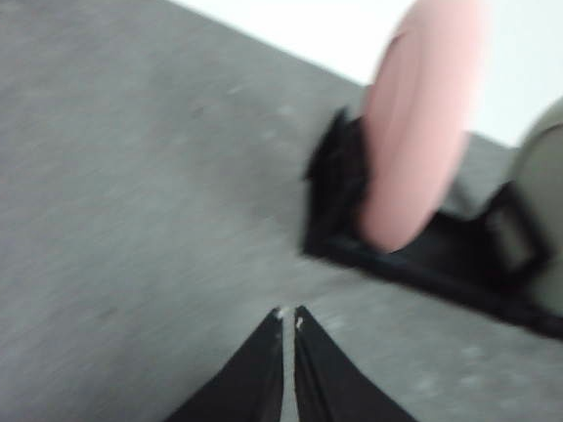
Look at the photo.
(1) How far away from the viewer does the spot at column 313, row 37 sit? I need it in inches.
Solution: 26.8 inches
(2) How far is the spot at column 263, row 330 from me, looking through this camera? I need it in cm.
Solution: 10.7 centimeters
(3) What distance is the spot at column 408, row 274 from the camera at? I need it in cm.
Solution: 37.0 centimeters
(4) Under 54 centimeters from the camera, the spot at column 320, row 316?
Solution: yes
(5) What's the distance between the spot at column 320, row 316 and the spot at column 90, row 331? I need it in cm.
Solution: 15.0 centimeters
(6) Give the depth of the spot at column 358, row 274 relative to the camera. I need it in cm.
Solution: 36.5 centimeters
